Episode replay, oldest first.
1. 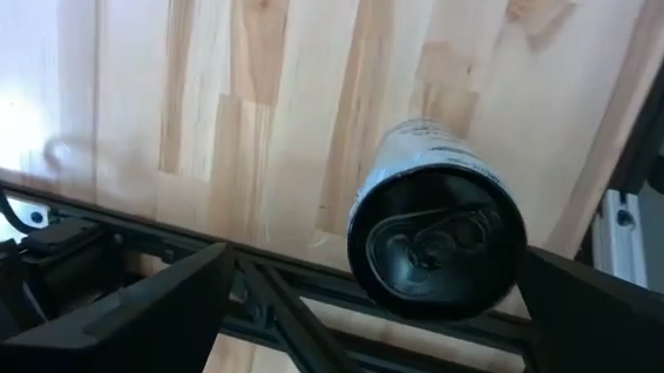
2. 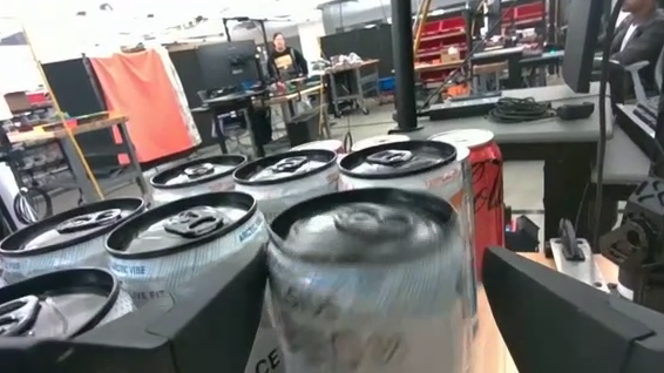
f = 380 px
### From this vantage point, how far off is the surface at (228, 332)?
~0.078 m

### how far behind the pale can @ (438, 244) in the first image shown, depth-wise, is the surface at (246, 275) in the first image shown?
~0.155 m

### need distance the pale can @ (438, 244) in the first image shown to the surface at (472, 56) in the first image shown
~0.171 m

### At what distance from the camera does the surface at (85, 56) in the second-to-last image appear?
~0.282 m

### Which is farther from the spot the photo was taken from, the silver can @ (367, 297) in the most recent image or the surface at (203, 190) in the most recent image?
the surface at (203, 190) in the most recent image

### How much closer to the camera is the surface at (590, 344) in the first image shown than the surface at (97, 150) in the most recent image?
3.773 m

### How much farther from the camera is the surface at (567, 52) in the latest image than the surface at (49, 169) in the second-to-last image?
0.422 m

